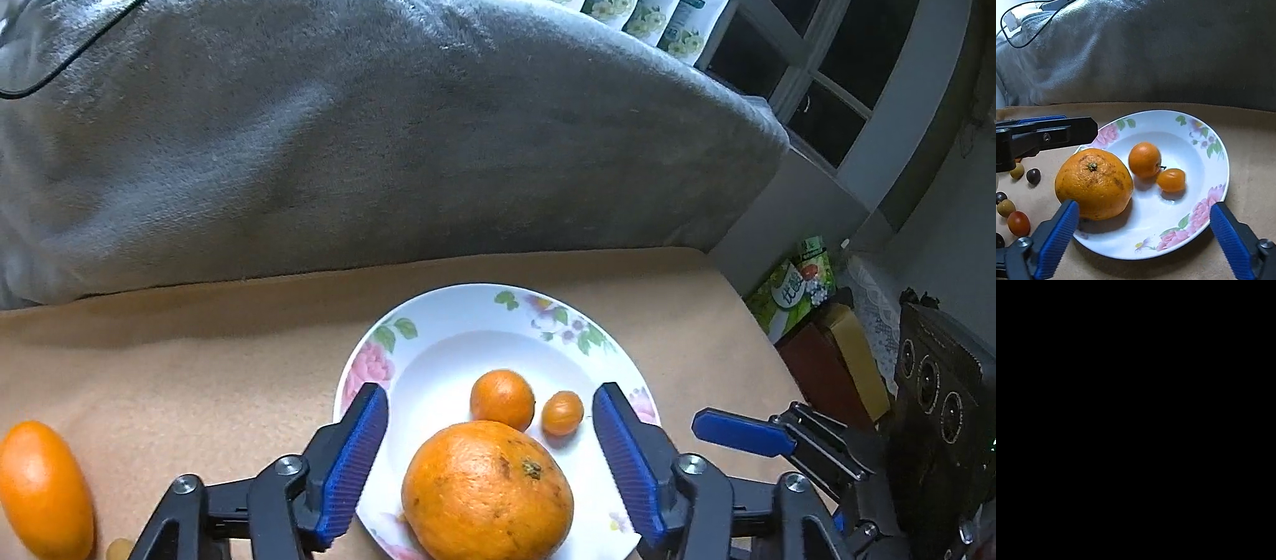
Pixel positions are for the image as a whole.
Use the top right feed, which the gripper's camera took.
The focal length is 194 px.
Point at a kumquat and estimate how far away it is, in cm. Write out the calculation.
Position in the image: (1171, 180)
Endpoints: (1155, 181), (1186, 181)
Size in the image = 1186 - 1155 = 31 px
Physical size ~ 2.9 cm
Distance from the camera = focal length * physical size / size in the image = 194 * 2.9 / 31 = 18.1 cm
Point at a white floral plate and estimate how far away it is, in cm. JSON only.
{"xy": [1217, 154], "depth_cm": 17.8}
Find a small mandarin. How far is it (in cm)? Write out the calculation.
Position in the image: (1145, 159)
Endpoints: (1140, 179), (1148, 142)
Size in the image = sqrt((1148 - 1140)**2 + (179 - 142)**2) = 38 px
Physical size ~ 4.0 cm
Distance from the camera = focal length * physical size / size in the image = 194 * 4.0 / 38 = 20.4 cm
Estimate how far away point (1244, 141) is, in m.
0.20
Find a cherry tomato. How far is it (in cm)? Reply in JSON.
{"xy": [1018, 222], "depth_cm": 18.6}
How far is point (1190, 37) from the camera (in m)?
0.19
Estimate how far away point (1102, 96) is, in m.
0.29
